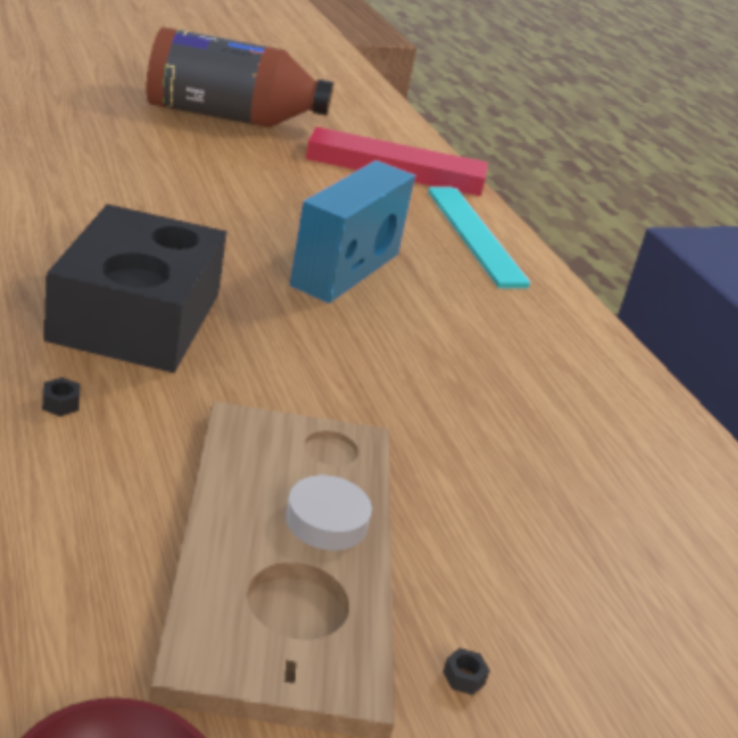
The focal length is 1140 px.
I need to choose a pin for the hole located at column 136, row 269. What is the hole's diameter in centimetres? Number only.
4.0

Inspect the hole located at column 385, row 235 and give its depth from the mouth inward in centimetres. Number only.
0.6

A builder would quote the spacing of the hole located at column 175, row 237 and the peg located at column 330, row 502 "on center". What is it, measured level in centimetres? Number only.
21.8

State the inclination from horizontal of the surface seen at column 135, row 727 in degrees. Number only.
49

